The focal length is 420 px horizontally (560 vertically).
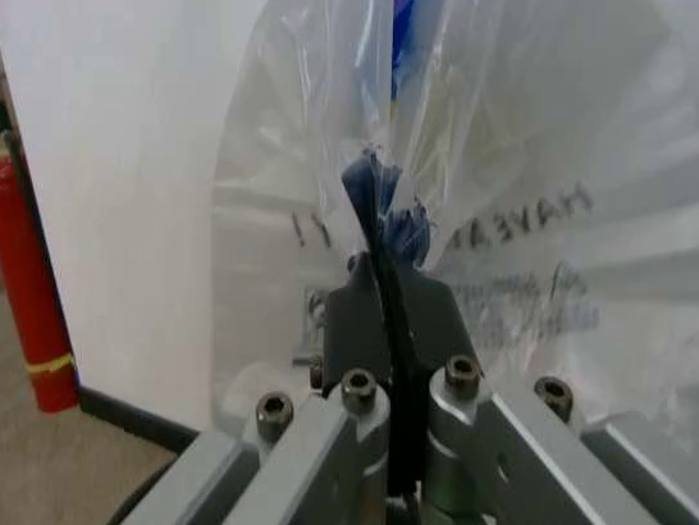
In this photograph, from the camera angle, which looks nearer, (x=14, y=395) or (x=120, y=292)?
(x=120, y=292)

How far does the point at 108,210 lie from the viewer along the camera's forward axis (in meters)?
0.706

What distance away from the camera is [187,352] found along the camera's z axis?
698mm

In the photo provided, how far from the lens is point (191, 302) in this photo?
0.666 m

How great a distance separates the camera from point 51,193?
0.771m

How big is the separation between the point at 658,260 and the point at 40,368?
110.5cm

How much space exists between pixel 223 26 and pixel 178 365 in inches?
17.03

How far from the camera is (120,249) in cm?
71.5

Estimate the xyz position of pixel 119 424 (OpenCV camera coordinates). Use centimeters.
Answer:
(-48.2, 25.4, 84.4)

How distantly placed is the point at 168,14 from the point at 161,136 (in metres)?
0.129

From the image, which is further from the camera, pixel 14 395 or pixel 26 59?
pixel 14 395

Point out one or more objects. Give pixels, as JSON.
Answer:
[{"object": "garbage bag", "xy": [493, 153]}]

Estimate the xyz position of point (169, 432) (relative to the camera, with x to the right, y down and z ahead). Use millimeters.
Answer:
(-341, 241, 768)

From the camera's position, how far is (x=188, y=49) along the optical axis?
21.86 inches

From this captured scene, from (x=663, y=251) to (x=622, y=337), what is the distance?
6.8 cm

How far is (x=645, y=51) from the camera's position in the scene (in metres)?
0.349

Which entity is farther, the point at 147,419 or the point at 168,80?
the point at 147,419

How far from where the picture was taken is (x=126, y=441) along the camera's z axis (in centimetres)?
81.4
